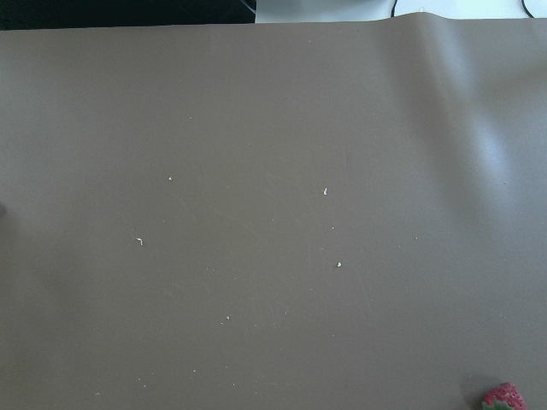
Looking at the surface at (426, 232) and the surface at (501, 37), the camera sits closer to the surface at (426, 232).
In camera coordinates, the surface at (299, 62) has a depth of 0.427 metres.
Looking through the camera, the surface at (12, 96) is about 0.377 metres away.
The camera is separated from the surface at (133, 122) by 0.383 metres.
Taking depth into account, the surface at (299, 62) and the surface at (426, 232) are 0.220 metres apart.
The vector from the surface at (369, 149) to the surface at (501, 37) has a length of 0.237 metres.
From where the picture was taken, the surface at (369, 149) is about 0.403 metres away.
